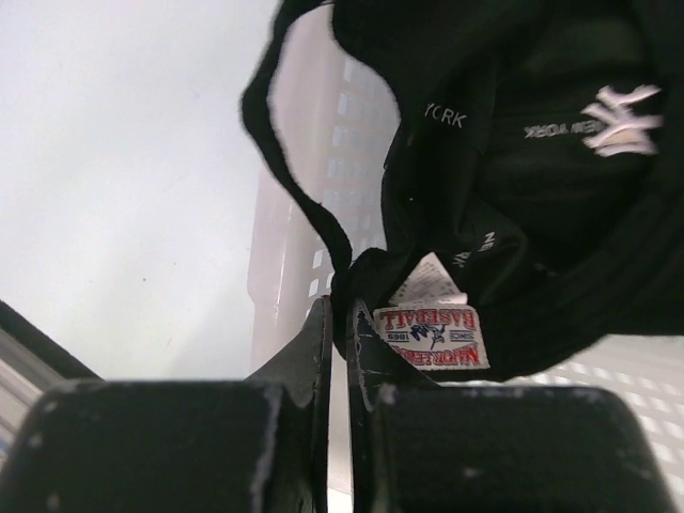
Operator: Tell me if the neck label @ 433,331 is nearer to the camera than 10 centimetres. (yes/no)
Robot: no
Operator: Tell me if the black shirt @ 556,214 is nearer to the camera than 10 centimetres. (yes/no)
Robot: no
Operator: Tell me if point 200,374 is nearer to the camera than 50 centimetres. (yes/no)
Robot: yes
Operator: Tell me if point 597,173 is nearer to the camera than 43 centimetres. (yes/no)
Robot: yes
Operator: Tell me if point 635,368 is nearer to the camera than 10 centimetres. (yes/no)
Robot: no
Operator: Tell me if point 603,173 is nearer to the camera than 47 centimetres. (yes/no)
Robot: yes
